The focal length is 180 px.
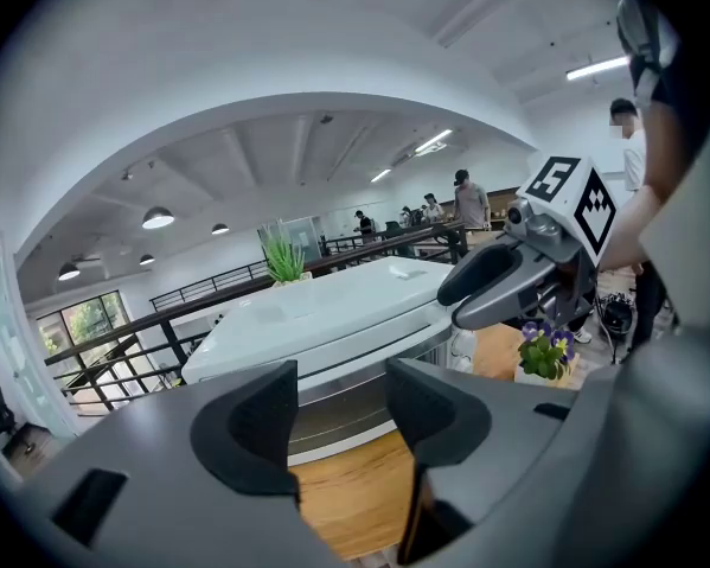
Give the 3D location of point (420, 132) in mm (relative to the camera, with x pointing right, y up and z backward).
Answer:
(1670, 3722, -3456)

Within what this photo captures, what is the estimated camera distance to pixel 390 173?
17.662 ft

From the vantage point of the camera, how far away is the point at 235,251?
4.771 meters

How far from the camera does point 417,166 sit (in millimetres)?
4933

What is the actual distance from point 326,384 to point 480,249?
0.215 meters

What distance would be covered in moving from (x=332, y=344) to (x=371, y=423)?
0.196 metres

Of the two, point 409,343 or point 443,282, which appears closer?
point 409,343

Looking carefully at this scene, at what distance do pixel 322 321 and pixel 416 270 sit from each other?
18.8cm

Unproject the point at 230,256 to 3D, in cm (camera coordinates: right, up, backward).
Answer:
(-381.6, 80.9, -473.8)

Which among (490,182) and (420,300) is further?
(490,182)

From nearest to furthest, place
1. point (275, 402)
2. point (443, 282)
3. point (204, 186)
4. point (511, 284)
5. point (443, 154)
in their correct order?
point (275, 402) < point (511, 284) < point (443, 282) < point (204, 186) < point (443, 154)

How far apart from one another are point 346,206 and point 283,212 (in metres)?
2.030

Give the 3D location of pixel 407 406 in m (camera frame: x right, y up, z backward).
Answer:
(0.025, -0.059, -0.076)

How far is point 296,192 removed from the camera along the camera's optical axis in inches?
195.56

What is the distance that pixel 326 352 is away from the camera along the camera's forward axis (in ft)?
0.622

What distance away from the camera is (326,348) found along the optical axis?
189mm

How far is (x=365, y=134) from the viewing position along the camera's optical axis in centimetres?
332.8

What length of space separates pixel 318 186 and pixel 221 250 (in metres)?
3.650

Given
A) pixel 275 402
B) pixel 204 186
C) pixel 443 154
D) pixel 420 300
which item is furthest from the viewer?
pixel 443 154

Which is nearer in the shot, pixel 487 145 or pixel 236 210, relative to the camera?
pixel 487 145

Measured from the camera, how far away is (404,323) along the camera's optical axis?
0.707ft

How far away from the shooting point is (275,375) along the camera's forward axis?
0.070 meters

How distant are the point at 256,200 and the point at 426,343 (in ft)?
19.541
